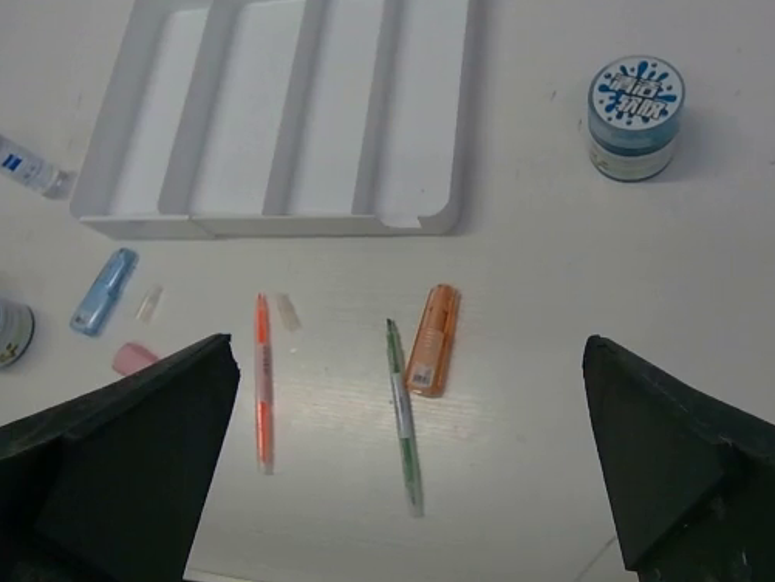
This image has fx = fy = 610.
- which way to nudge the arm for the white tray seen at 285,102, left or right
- Left.
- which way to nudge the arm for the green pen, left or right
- Left.
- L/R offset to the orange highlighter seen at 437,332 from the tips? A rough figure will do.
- 9 millimetres right.
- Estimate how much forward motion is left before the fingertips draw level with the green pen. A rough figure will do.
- Around 170 millimetres.
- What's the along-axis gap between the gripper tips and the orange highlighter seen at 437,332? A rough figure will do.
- Around 177 millimetres.
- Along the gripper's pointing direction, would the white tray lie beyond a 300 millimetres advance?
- Yes.
